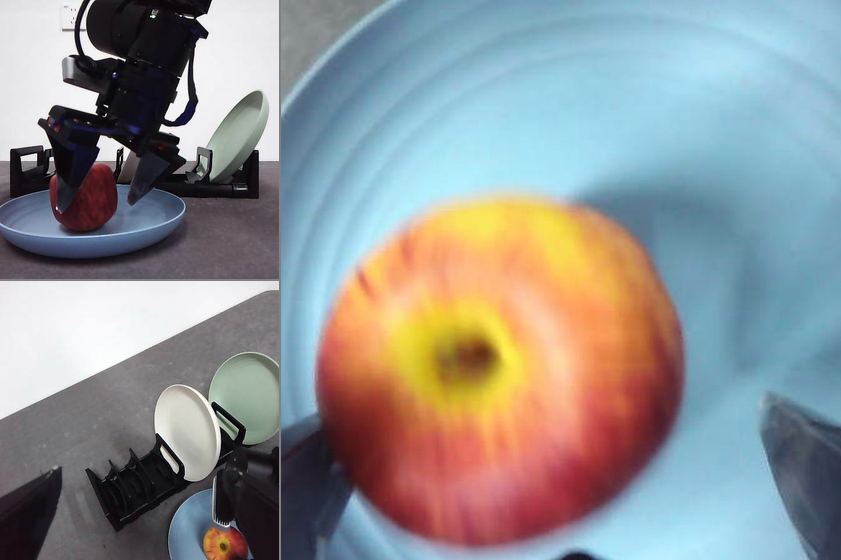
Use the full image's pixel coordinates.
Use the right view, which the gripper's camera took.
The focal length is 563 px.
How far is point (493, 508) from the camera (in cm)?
8.9
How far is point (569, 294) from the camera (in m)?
0.087
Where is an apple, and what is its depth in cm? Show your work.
Location: (498, 390)
Edge pixels: (335, 451), (662, 287)
Apparent size = √((662 − 335)² + (451 − 287)²) = 366 px
True size ≈ 6.2 cm
Distance = focal length × true size / apparent size = 563 × 6.2 / 366 = 9.5 cm
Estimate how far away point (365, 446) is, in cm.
9.3
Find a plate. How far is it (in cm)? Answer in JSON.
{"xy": [785, 189], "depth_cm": 14.4}
